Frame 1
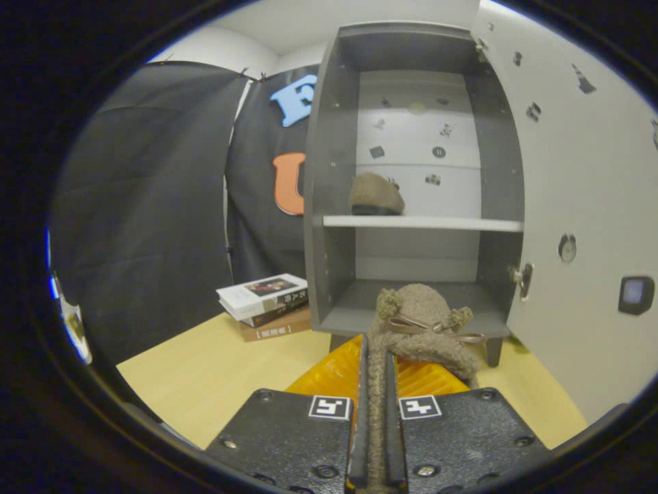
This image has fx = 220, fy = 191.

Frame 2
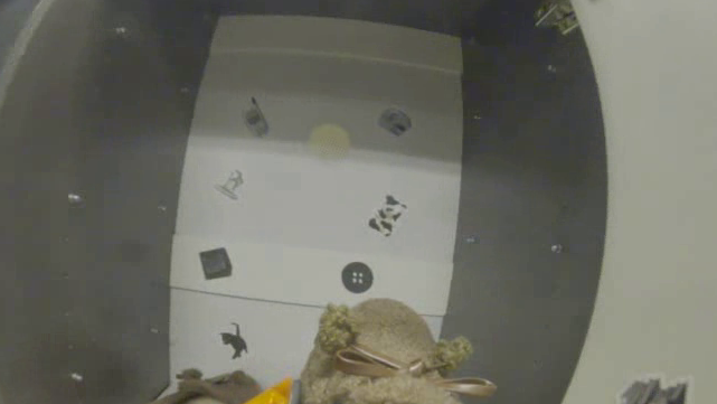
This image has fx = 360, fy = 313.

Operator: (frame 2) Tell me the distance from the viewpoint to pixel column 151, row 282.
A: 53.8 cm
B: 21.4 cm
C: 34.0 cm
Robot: C: 34.0 cm
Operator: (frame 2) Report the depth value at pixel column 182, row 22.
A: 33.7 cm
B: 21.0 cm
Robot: A: 33.7 cm
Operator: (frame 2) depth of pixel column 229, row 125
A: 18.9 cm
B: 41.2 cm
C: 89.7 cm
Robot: B: 41.2 cm
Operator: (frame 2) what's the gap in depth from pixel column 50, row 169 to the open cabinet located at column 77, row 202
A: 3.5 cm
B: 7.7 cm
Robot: A: 3.5 cm
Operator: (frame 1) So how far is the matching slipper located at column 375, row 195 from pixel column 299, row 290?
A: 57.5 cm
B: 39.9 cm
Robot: B: 39.9 cm
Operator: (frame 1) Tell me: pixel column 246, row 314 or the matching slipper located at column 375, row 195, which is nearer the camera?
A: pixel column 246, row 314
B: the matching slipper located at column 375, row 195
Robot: B: the matching slipper located at column 375, row 195
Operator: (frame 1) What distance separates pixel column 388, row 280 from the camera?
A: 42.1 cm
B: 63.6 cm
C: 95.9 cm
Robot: B: 63.6 cm
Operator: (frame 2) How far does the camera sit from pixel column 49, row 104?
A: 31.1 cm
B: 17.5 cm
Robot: B: 17.5 cm
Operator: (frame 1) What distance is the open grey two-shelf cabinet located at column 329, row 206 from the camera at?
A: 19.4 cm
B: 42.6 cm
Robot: B: 42.6 cm
